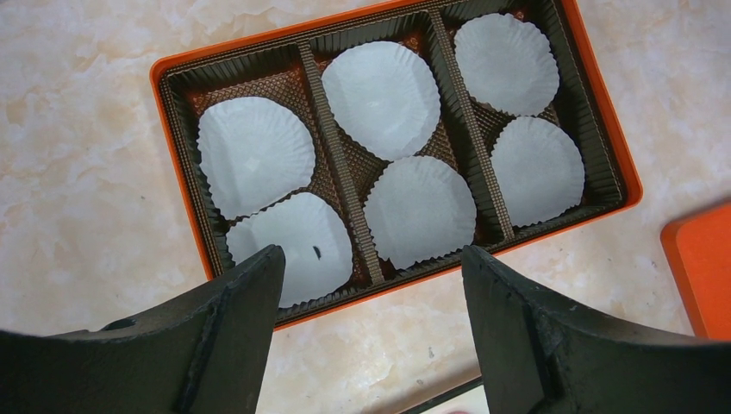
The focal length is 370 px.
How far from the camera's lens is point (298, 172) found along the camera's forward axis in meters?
0.301

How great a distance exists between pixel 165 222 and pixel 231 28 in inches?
6.77

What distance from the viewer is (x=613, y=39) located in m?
0.354

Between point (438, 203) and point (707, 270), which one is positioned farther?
point (707, 270)

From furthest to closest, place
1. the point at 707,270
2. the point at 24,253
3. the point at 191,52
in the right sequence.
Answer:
1. the point at 707,270
2. the point at 24,253
3. the point at 191,52

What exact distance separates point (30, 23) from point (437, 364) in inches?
17.05

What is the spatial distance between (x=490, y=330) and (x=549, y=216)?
0.745ft

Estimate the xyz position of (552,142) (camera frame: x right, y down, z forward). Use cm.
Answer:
(15.6, -5.5, 31.8)

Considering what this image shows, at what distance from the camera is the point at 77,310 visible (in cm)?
28.5

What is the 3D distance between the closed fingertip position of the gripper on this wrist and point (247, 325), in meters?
0.057

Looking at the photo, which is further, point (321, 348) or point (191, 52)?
point (321, 348)

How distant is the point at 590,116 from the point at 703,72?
173mm

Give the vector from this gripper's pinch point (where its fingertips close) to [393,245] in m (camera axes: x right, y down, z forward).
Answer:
(0.017, 0.010, 0.140)

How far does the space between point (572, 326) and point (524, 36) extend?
12.53 inches

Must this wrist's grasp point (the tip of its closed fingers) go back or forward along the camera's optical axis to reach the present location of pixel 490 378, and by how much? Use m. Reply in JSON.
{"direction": "back", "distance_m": 0.039}

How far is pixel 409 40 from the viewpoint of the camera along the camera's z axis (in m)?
0.318

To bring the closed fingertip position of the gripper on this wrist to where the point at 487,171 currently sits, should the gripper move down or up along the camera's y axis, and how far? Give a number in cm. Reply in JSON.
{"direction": "up", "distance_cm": 4.6}

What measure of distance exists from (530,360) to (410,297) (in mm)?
235

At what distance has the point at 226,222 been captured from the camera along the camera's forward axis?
0.935 ft

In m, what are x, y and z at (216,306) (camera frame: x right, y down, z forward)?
(-0.036, 0.023, 0.086)

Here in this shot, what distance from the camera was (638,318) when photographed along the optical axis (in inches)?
13.15

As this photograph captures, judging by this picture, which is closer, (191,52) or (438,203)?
(191,52)

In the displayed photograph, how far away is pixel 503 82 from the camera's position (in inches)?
12.81

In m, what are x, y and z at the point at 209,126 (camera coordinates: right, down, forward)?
(-0.129, -0.064, 0.294)

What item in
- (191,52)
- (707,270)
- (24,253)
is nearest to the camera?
(191,52)

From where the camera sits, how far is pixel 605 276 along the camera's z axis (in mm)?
334

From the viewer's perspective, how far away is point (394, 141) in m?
0.310
